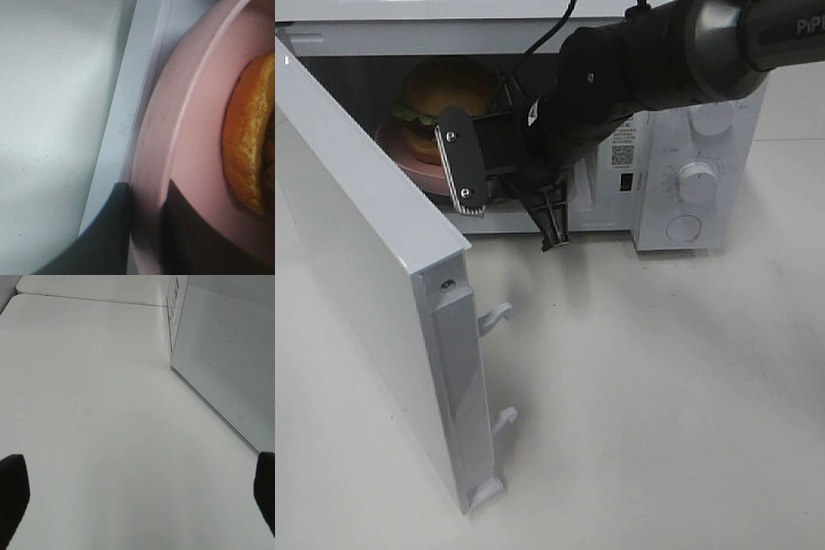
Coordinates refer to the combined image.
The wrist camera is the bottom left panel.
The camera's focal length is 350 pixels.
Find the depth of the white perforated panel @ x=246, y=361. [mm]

Close to 308 mm.

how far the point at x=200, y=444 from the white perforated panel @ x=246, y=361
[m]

I'd say 0.089 m.

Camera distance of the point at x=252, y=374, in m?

It's roughly 0.307 m from the lens.

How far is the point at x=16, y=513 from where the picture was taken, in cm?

I'd say 11.2 cm.

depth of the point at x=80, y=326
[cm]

47.8 cm from the camera.

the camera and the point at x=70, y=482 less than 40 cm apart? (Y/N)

Y.

